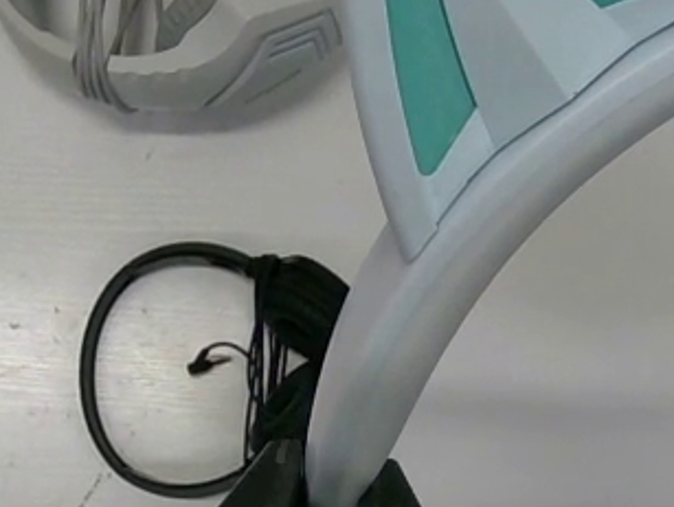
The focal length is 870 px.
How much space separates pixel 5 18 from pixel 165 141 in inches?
4.35

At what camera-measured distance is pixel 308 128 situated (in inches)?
22.39

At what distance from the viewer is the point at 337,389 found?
0.408 ft

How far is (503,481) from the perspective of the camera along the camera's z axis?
0.54 meters

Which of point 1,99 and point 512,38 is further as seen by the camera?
point 1,99

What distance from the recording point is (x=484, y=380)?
55.0cm

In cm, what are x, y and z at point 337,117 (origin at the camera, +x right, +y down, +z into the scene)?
(0.0, -8.6, 57.3)

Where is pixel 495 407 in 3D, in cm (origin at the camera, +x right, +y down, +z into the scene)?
(10.2, 9.9, 54.7)

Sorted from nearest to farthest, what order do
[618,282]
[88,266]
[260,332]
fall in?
[260,332] → [88,266] → [618,282]

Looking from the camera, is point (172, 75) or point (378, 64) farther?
point (172, 75)

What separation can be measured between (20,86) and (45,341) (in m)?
0.16

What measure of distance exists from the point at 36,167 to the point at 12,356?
0.12 metres

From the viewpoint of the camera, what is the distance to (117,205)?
541 millimetres

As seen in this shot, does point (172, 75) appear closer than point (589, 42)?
No

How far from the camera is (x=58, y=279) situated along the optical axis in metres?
0.53

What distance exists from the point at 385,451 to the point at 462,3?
0.205 ft

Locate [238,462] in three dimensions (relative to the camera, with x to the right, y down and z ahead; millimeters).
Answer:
(-60, 127, 516)

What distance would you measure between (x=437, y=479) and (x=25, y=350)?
0.865 feet

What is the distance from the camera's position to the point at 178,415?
1.700 feet

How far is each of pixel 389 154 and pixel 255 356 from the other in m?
0.40

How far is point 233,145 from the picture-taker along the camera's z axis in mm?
559

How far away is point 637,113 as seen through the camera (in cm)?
10.0

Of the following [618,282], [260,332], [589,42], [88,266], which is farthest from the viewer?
[618,282]
